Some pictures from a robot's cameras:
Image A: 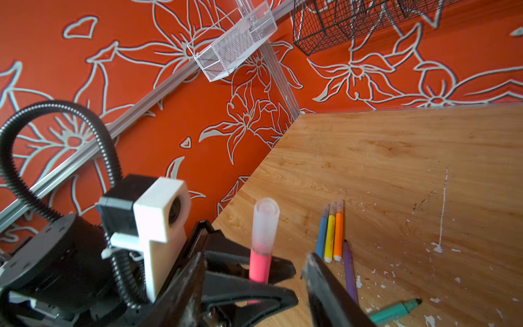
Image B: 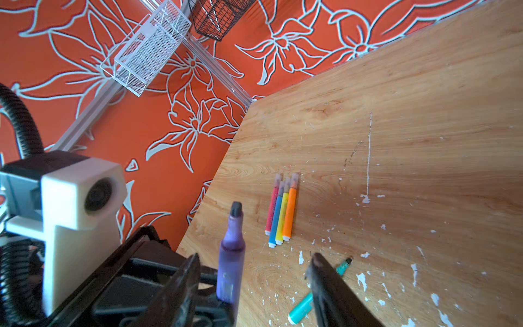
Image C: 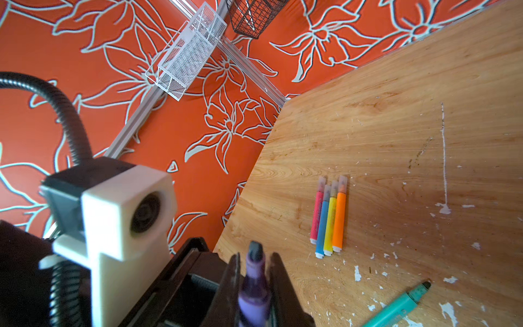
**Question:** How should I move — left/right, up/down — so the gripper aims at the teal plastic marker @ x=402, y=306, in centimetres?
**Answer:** right: 17.2 cm and down: 15.1 cm

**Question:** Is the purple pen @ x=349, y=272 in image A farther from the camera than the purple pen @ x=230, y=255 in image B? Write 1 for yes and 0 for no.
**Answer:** 1

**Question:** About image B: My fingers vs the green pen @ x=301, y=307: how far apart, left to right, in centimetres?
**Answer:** right: 6.9 cm

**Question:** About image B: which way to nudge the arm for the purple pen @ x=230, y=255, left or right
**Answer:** left

